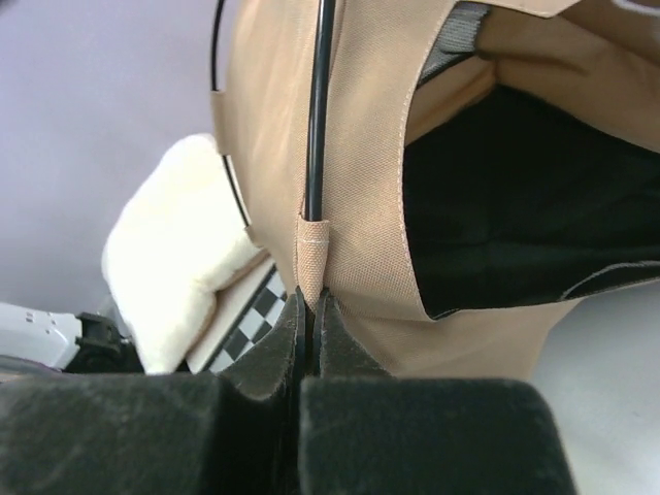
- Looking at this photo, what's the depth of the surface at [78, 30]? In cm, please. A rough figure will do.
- about 64 centimeters
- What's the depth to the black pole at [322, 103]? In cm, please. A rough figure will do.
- about 14 centimeters
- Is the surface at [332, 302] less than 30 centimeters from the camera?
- yes
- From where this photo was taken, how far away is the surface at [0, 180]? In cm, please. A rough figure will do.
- about 68 centimeters
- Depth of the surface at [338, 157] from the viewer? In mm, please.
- about 144 millimeters
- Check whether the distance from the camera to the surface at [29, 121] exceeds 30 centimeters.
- yes
